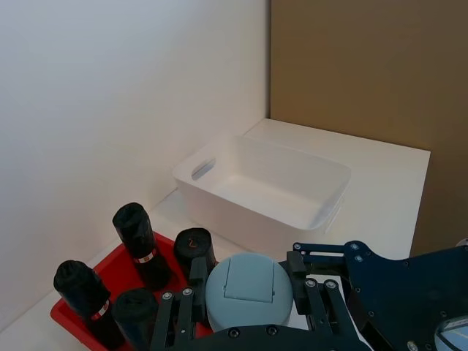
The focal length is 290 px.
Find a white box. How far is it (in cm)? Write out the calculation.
Location: (268, 197)
Edge pixels: (238, 244), (272, 143)
Apparent span = sqrt((272 - 238)^2 + (244 - 143)^2) = 107 px
Physical span ≈ 21.8 cm
Distance from the camera = focal length * physical span / apparent span = 290 * 21.8 / 107 = 59.1 cm
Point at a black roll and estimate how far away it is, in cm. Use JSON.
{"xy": [77, 283], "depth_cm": 31.6}
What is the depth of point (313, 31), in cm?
78.1
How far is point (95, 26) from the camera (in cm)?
42.9
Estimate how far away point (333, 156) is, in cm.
77.5
